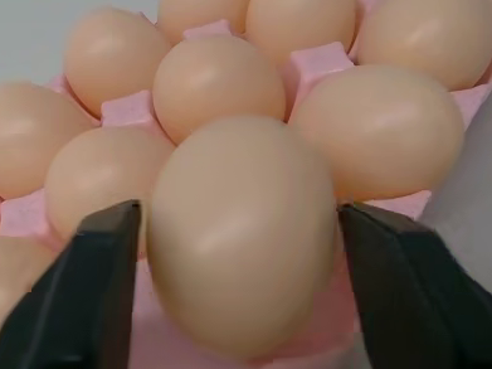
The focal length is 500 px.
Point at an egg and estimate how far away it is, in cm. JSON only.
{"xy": [239, 231], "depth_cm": 8.9}
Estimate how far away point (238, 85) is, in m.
0.144
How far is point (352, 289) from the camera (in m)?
0.099
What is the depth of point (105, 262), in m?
0.074
